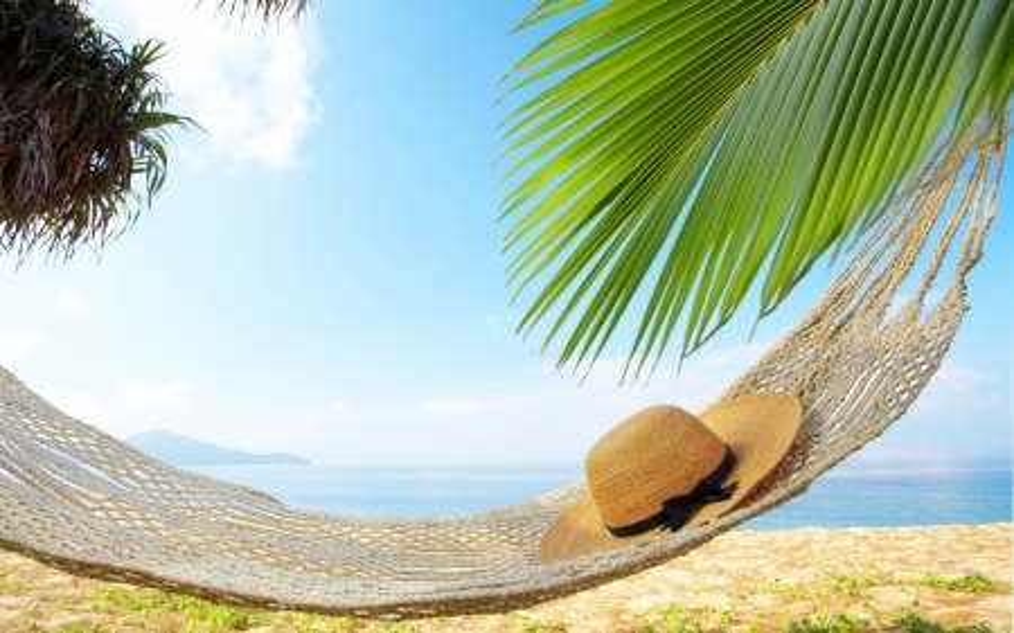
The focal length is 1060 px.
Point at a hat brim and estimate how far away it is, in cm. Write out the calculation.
Location: (753, 465)
Endpoints: (539, 562), (801, 411)
Size in the image = sqrt((801 - 539)^2 + (562 - 411)^2) = 302 px
Real size: about 39.5 cm
Distance from the camera = focal length * real size / size in the image = 1060 * 39.5 / 302 = 138.6 cm
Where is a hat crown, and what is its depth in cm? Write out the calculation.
Location: (650, 462)
Endpoints: (593, 496), (708, 429)
Size in the image = sqrt((708 - 593)^2 + (496 - 429)^2) = 133 px
Real size: about 17.1 cm
Distance from the camera = focal length * real size / size in the image = 1060 * 17.1 / 133 = 136.3 cm
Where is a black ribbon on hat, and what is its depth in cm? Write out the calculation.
Location: (686, 503)
Endpoints: (616, 537), (735, 462)
Size in the image = sqrt((735 - 616)^2 + (537 - 462)^2) = 141 px
Real size: about 17.5 cm
Distance from the camera = focal length * real size / size in the image = 1060 * 17.5 / 141 = 131.6 cm
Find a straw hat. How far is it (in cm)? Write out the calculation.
Location: (672, 471)
Endpoints: (539, 546), (801, 406)
Size in the image = sqrt((801 - 539)^2 + (546 - 406)^2) = 297 px
Real size: about 37.9 cm
Distance from the camera = focal length * real size / size in the image = 1060 * 37.9 / 297 = 135.3 cm
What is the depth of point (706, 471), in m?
1.339
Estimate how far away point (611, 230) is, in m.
0.719
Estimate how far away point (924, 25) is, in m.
0.578
